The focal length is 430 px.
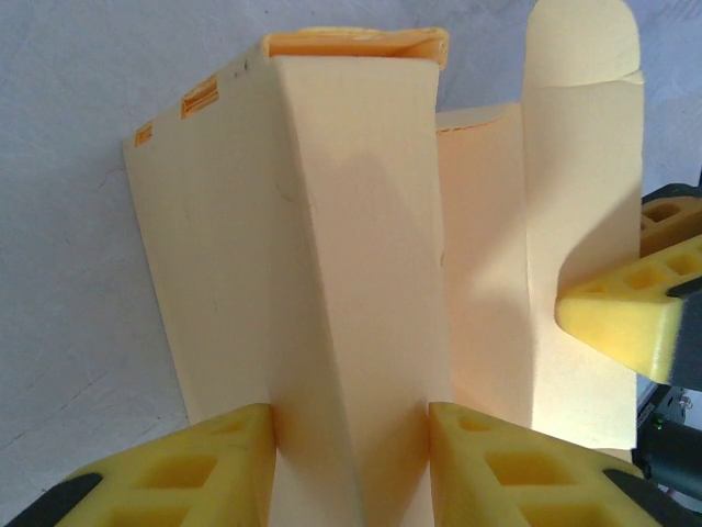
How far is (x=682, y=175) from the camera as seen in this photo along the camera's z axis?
1.463 feet

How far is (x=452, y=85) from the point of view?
8.94 inches

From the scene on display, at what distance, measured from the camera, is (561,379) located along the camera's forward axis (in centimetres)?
17.3

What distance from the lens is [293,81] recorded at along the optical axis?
0.064 metres

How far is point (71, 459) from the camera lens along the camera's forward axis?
137 millimetres

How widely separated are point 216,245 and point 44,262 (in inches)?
2.73

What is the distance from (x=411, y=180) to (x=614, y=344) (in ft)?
0.374

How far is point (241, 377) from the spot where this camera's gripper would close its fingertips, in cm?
2.9

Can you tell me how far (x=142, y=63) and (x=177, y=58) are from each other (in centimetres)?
1.2

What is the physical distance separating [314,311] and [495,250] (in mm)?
118

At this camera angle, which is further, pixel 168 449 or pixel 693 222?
pixel 693 222

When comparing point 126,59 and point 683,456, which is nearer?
point 126,59

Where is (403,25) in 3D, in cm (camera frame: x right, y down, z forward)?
(2.8, -11.4, 20.3)

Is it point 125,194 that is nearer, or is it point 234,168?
point 234,168

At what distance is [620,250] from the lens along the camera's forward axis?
15.9cm

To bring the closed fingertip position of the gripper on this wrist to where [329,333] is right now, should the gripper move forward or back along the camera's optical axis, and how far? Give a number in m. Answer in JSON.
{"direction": "back", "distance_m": 0.021}

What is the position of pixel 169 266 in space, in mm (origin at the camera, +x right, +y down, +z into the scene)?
(-52, 0, 128)

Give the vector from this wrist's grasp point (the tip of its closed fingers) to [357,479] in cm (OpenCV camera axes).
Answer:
(0.1, 0.3, -1.7)

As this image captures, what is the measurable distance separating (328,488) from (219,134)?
0.071 metres

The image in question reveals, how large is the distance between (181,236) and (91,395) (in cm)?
6.9

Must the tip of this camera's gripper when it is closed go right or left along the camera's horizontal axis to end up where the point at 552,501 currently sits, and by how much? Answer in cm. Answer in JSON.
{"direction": "right", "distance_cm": 2.7}

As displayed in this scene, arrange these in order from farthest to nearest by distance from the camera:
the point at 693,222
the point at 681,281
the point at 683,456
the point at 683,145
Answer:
the point at 683,145 > the point at 683,456 > the point at 693,222 > the point at 681,281

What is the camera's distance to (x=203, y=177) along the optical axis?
0.093 metres

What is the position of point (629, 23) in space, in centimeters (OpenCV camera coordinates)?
(9.3, -7.9, 13.9)

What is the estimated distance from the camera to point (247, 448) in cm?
7.1

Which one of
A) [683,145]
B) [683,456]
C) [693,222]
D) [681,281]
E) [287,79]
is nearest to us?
[287,79]

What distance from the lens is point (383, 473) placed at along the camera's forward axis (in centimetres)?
8.0
